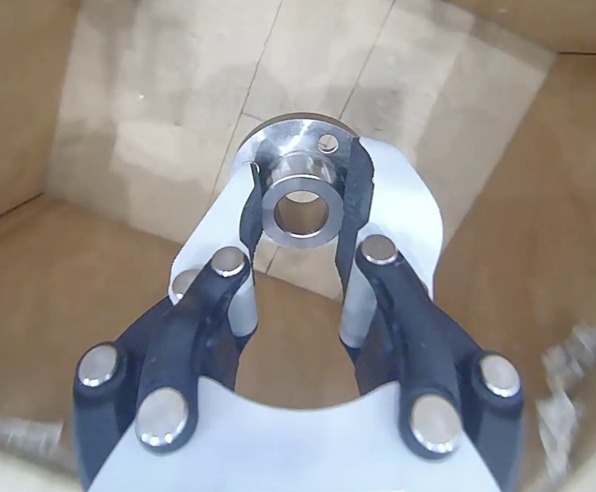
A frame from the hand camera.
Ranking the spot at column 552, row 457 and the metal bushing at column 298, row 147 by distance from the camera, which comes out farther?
the spot at column 552, row 457
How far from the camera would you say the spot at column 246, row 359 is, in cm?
22.7 centimeters
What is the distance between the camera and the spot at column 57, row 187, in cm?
25.6 centimeters
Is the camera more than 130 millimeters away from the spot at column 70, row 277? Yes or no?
yes
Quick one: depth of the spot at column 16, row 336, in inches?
6.9 inches
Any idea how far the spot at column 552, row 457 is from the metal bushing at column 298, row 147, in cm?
15.4 centimeters
